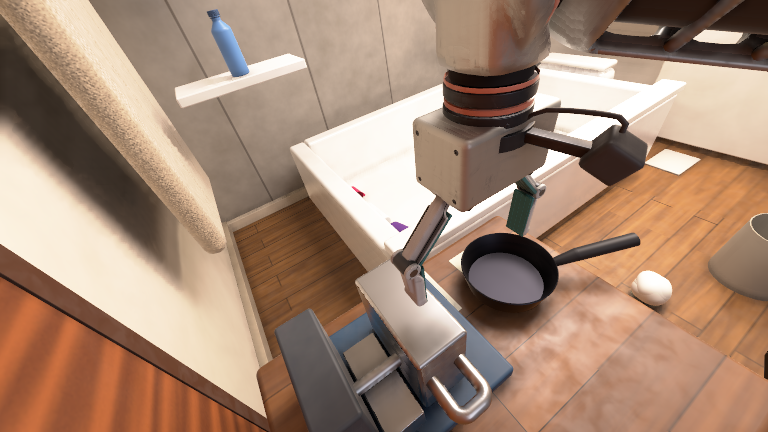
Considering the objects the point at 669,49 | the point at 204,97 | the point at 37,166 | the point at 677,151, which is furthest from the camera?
the point at 677,151

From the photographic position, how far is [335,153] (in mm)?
2023

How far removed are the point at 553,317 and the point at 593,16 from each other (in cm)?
42.5

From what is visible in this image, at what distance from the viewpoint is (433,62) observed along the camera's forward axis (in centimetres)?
240.5

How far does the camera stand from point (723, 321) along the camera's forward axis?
3.893 feet

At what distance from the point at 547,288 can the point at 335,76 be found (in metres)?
2.013

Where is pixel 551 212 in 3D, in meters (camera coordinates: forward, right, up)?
(1.477, 0.859, 0.018)

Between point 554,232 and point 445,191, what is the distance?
68.20 inches

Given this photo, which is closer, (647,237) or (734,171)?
(647,237)

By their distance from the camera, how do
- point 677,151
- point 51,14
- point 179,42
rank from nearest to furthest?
point 51,14 < point 179,42 < point 677,151

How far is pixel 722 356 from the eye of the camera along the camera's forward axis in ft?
1.234

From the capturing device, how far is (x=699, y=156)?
1.951 m

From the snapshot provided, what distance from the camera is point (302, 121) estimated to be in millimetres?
2069

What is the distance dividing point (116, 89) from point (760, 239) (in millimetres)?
2171

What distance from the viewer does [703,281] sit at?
1.322 meters

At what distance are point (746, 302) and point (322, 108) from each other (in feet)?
8.072

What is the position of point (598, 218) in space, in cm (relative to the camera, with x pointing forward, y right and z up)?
(169.5, 126.2, -1.5)

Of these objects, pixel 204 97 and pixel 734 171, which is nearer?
pixel 204 97

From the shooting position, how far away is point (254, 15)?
163.0cm

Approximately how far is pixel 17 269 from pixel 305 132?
78.55 inches

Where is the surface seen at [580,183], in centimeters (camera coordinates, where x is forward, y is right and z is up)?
(149.1, 101.7, 16.8)

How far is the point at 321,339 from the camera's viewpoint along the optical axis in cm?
32.4
